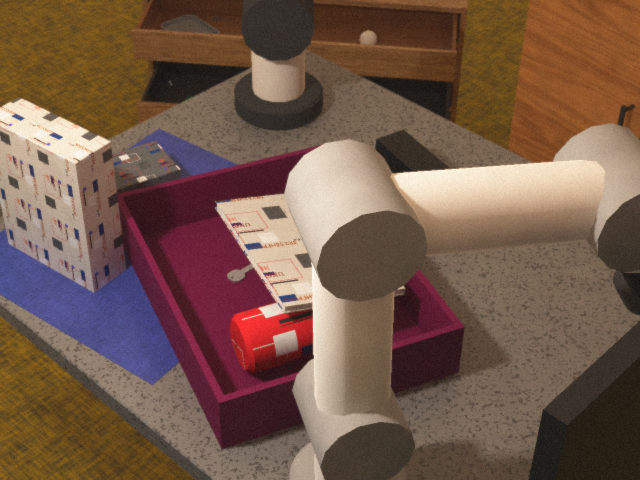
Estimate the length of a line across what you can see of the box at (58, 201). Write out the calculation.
Physical span ≈ 21.8 cm
Edge pixels: (48, 112), (68, 277)
Span in pixels = √((68 − 48)² + (277 − 112)²) = 166 px
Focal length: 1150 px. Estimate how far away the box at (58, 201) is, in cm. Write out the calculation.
Depth = focal length × physical span / span in pixels = 1150 × 21.8 / 166 = 151.0 cm
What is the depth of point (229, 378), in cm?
134.8
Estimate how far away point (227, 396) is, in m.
1.229
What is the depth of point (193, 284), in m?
1.476
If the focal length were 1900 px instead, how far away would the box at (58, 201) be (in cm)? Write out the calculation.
Depth = focal length × physical span / span in pixels = 1900 × 21.8 / 166 = 249.5 cm
